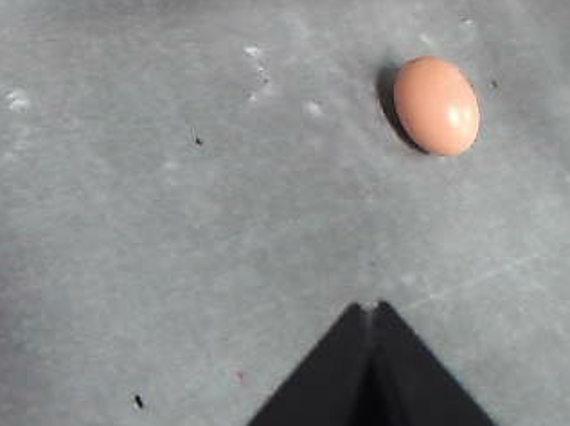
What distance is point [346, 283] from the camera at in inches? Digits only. 15.5
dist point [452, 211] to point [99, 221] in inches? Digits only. 7.5
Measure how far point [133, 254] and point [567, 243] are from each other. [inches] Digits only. 10.2
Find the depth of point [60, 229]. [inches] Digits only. 13.6
